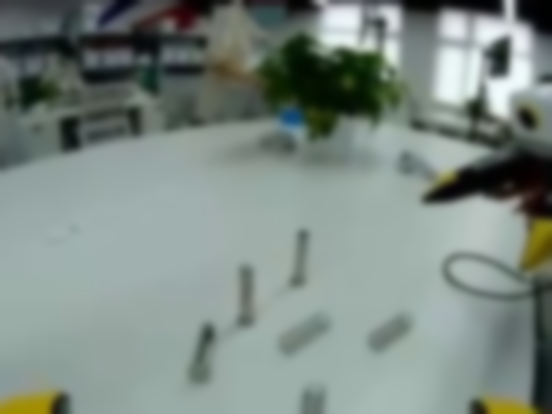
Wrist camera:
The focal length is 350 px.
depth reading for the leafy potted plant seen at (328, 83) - 79.7 centimetres.
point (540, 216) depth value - 26.6 centimetres.
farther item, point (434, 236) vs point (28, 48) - Point (28, 48).
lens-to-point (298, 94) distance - 82.2 centimetres.
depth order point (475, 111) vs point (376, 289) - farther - Point (475, 111).
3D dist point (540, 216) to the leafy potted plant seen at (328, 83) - 62.5 centimetres.
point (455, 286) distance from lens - 36.7 centimetres.
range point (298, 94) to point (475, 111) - 247.3 centimetres.
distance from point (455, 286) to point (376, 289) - 10.6 centimetres.
